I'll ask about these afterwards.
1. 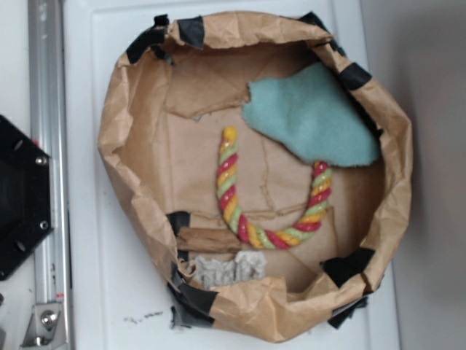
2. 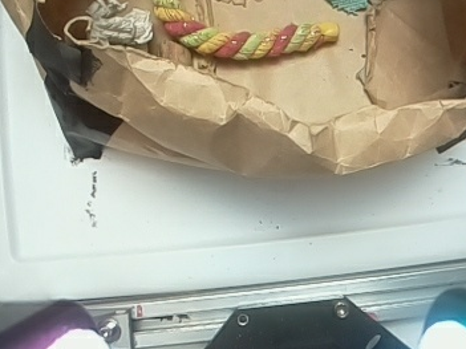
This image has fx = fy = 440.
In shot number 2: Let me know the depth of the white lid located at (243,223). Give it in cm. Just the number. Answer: 19.4
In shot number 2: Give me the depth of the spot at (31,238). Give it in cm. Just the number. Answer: 20.0
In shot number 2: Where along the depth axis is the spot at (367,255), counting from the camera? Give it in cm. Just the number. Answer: 18.9
